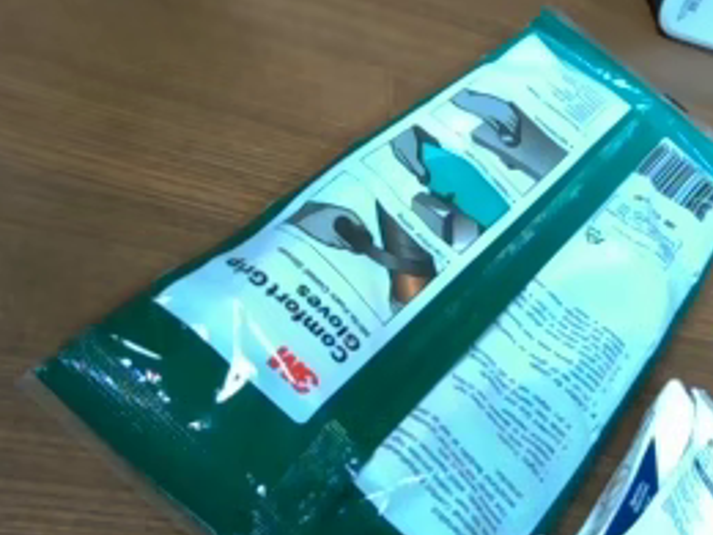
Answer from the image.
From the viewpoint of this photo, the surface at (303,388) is 0.269m away.
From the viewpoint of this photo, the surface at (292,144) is 0.342m away.
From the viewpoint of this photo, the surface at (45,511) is 0.239m away.
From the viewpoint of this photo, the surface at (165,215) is 0.304m away.
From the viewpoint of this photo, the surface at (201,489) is 0.249m away.
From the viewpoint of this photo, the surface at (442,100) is 0.369m away.
